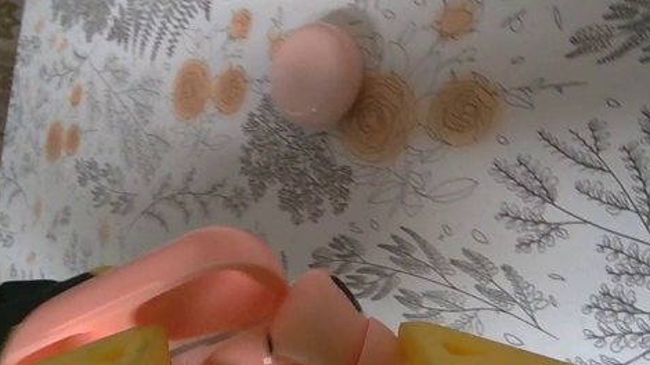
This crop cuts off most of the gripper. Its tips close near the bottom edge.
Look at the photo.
[request] In the gripper's own frame, where vertically is the salmon-pink charging case @ (215, 285) compared with the gripper's line of pointing? Use meters.
[reply] Up 0.007 meters.
[request] From the wrist cam's point of view, where is the tiny glossy salmon-pink earbud @ (320, 331) relative to the gripper's aim, horizontally and vertically? Use meters.
[reply] Right 0.007 meters, then up 0.001 meters.
[request] Looking down the gripper's axis, how far ahead of the tips is the salmon-pink charging case @ (215, 285)? Use meters.
[reply] 0.008 meters.
[request] Looking at the image, how far left or right of the fingertips is the salmon-pink charging case @ (215, 285)? Use meters.
[reply] Left 0.012 meters.
